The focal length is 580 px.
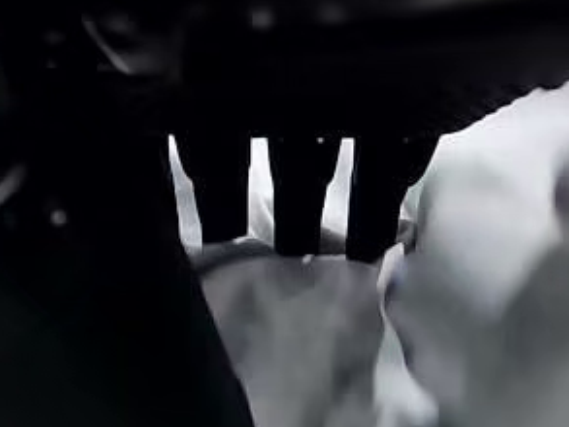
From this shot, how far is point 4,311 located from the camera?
6.0 centimetres

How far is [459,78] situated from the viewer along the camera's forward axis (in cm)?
7.1

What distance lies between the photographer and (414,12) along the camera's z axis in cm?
6.2

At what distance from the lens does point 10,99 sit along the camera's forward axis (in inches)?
2.28

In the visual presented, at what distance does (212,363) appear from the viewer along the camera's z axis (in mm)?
78

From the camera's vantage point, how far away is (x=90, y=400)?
6.7 cm

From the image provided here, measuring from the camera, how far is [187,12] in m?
0.060

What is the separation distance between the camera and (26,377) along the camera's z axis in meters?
0.064

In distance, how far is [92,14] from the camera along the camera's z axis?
0.060m
